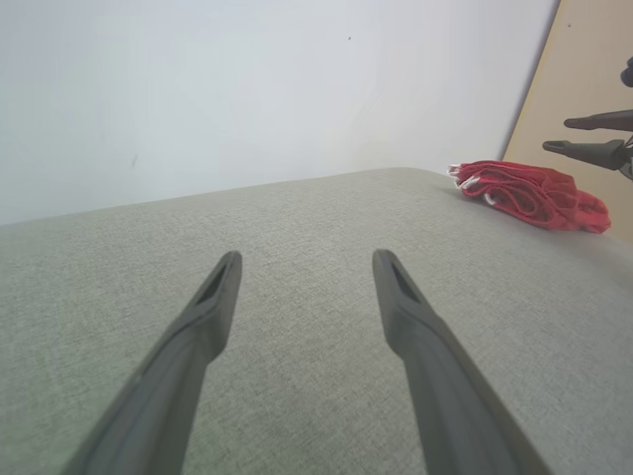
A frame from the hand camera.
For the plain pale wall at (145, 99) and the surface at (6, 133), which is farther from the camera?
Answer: the plain pale wall at (145, 99)
